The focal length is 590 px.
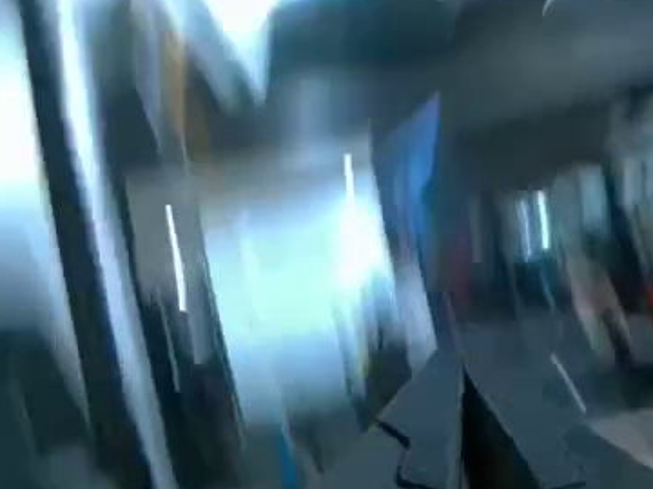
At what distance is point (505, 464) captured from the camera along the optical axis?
7.0 cm

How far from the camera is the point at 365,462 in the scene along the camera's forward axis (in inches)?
2.52

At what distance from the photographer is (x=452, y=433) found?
0.228 feet

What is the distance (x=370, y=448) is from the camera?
6.5cm

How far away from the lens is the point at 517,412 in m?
0.074

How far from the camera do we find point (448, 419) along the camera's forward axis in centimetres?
7.3

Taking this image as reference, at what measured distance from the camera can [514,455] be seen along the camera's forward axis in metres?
0.066

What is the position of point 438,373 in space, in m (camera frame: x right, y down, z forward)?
(0.018, 0.020, 0.089)

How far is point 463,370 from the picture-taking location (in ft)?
0.297

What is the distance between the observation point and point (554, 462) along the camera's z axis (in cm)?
6.0
